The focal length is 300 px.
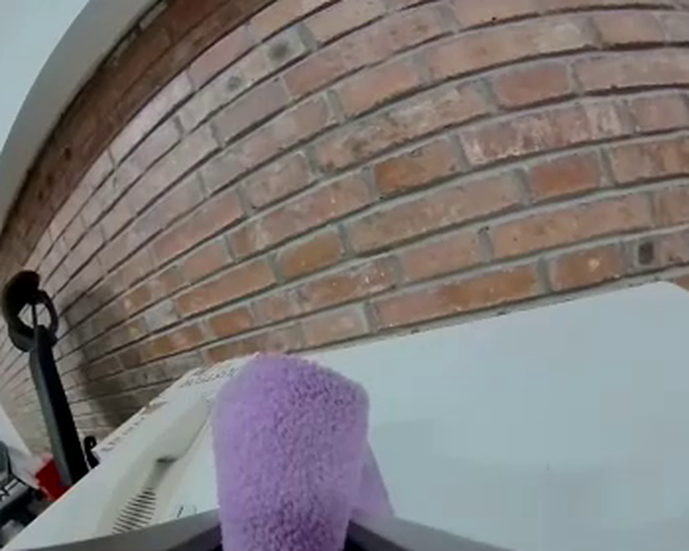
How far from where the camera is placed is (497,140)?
1.218 feet

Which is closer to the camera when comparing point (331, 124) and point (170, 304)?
point (331, 124)

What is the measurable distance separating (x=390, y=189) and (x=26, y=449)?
316.5cm

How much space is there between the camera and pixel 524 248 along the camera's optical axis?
1.262 ft

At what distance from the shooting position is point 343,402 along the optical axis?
0.068 metres

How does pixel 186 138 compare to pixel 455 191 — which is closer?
pixel 455 191

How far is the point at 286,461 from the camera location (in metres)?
0.056

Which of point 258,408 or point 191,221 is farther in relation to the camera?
point 191,221

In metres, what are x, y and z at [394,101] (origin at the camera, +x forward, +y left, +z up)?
(0.391, -0.070, 0.230)

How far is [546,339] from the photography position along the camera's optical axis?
295 millimetres

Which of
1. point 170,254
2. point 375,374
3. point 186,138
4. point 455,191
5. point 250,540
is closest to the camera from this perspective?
point 250,540

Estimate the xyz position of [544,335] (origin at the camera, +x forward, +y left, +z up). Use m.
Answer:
(0.306, -0.223, -0.055)

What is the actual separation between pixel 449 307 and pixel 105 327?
80.2 cm

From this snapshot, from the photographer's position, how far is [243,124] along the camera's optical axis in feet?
1.447

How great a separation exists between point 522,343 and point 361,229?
25.0 centimetres

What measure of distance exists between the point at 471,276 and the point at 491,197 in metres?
0.105

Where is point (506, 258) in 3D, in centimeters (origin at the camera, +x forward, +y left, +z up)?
(39.2, -21.5, 2.9)

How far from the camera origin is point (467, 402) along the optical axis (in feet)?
0.782

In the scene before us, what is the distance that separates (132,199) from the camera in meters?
0.518

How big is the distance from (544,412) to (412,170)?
31.9 cm

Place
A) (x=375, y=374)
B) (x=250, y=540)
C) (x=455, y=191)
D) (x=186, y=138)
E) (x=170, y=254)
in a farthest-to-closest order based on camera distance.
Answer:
(x=170, y=254), (x=186, y=138), (x=455, y=191), (x=375, y=374), (x=250, y=540)

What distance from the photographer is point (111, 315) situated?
1.985 feet

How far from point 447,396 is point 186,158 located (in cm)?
52.9
